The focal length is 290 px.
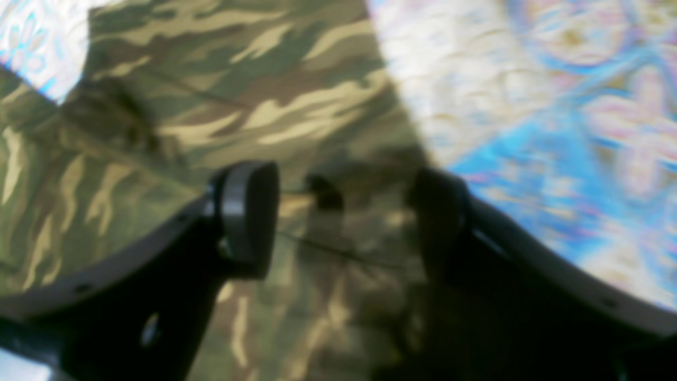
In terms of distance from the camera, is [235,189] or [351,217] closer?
[235,189]

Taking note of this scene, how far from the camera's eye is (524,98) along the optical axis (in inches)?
7.37

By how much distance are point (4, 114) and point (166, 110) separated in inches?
4.72

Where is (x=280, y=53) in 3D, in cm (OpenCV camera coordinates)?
(-3.9, -9.1, 19.2)

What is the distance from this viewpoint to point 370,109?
0.625 feet

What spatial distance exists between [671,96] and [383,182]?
195 millimetres

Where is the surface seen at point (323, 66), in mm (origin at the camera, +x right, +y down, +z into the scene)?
(-10, -82, 191)

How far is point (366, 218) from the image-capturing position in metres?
0.191

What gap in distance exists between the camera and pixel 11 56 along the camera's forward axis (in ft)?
0.654

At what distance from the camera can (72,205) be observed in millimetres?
199

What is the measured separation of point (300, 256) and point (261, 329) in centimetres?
5.7

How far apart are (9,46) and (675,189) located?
46.3 cm

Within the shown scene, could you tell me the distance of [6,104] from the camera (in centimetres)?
20.0

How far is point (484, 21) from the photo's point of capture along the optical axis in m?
0.187

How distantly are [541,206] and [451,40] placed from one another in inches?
4.81

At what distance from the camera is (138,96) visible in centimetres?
19.6

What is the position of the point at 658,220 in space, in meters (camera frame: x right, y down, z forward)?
(0.207, 0.019, 0.184)

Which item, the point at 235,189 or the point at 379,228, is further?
the point at 379,228

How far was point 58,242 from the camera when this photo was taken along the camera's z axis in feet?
0.654

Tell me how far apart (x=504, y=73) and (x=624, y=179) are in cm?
10.3

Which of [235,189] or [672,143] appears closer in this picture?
[235,189]
